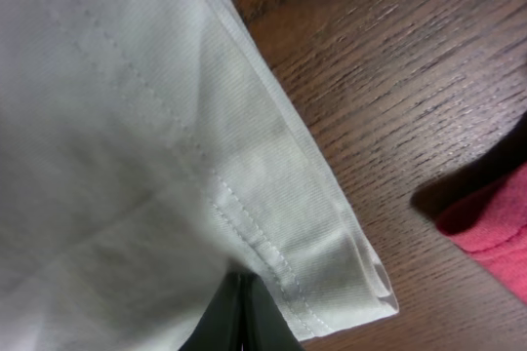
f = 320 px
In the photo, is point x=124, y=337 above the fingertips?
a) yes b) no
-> b
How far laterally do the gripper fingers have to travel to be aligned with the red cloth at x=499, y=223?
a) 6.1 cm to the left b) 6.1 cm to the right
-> b
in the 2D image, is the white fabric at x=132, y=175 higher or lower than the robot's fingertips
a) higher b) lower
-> a
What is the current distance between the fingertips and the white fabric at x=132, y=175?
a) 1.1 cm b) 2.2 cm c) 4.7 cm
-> c
